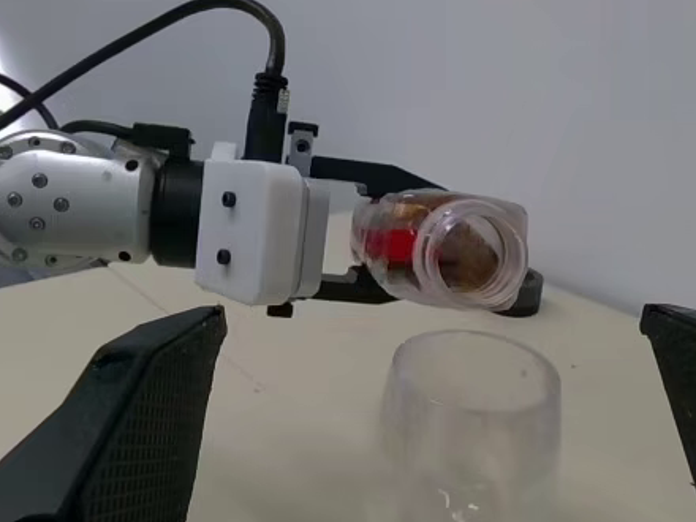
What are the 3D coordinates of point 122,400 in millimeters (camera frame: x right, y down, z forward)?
(-24, 15, 68)

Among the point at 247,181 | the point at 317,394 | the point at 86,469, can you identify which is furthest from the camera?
the point at 317,394

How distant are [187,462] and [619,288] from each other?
2.073 feet

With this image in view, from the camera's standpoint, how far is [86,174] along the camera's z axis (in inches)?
9.27

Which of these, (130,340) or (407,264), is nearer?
(130,340)

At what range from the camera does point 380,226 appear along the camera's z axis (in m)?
0.23

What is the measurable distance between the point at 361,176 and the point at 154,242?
0.09 metres

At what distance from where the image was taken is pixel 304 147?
256mm

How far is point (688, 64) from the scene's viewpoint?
54.4 centimetres

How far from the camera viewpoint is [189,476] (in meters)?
0.09

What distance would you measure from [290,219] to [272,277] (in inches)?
0.76

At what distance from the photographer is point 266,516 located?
1.189 feet

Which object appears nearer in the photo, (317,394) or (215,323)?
(215,323)

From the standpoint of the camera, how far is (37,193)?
233mm

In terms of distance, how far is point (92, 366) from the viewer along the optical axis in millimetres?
75

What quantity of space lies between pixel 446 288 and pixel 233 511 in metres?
0.23

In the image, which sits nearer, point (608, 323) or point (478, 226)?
point (478, 226)

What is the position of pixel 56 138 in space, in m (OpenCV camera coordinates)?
(-0.108, -0.046, 0.236)

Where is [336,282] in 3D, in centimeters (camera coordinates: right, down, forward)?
(-0.5, 1.0, 27.5)

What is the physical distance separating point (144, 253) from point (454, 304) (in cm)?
12.4

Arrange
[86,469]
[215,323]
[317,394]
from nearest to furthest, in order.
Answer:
[86,469] → [215,323] → [317,394]

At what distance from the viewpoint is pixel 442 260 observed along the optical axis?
0.699 feet
